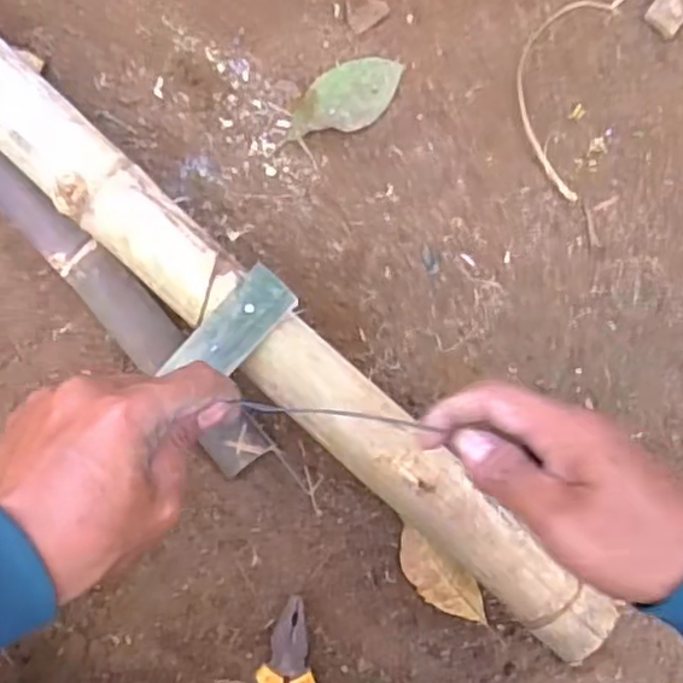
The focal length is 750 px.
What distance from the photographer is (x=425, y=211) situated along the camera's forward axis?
573mm

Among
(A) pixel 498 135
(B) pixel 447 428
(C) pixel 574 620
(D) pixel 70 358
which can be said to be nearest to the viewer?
(B) pixel 447 428

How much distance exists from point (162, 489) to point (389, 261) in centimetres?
30.0

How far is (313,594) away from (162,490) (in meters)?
0.25

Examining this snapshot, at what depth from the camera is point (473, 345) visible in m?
0.56

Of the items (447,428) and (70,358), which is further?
(70,358)

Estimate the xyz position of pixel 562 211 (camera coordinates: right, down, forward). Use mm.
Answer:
(167, -92, 583)

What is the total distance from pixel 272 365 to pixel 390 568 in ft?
0.61

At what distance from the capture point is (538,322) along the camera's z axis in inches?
22.43

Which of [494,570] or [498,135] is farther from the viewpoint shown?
[498,135]

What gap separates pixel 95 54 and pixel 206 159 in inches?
4.10

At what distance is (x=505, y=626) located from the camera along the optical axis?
0.53 meters

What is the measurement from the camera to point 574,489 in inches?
11.78

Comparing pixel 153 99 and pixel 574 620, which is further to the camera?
pixel 153 99

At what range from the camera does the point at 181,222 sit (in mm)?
480

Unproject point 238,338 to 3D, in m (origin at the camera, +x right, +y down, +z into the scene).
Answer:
(-0.062, 0.002, 0.454)

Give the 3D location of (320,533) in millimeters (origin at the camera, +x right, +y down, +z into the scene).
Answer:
(-15, 142, 528)

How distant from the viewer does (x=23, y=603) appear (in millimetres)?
267

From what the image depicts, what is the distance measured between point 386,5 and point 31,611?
0.49 m

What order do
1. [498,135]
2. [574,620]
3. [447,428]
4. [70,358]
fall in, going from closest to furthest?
[447,428] → [574,620] → [70,358] → [498,135]

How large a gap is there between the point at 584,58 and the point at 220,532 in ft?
1.45

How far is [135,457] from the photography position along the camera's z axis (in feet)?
0.97

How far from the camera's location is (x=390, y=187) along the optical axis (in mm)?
575
